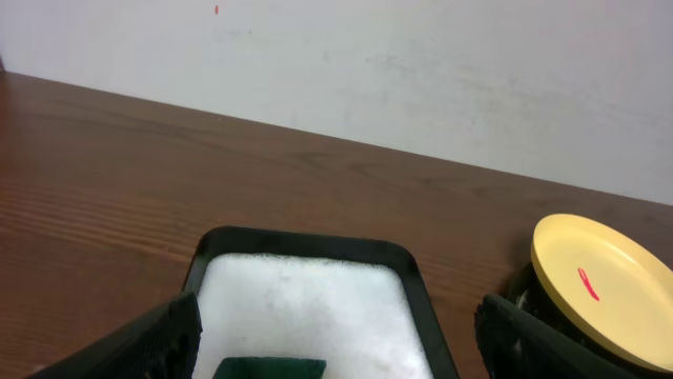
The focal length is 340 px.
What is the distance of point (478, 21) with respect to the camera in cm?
50.7

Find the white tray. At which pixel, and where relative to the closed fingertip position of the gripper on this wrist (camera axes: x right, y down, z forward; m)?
[305,247], offset (-0.030, 0.019, 0.219)

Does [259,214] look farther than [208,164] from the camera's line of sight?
No

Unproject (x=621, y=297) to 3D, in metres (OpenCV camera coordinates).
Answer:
(0.302, 0.114, 0.360)

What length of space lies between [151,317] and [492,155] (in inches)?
25.00

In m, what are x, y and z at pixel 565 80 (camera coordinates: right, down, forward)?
(0.366, -0.177, 0.546)

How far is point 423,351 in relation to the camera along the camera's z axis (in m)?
0.261

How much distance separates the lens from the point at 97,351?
0.061 meters

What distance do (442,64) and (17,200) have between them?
559 mm

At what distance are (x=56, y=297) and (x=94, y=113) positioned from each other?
1.147ft

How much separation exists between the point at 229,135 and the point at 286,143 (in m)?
0.088

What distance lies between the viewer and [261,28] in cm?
51.8

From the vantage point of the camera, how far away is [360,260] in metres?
0.319

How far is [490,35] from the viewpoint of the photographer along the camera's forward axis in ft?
1.694

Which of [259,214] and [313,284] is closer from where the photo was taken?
[313,284]

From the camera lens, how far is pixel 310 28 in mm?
517

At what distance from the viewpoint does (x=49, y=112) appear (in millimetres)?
477

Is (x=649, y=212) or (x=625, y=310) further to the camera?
(x=649, y=212)
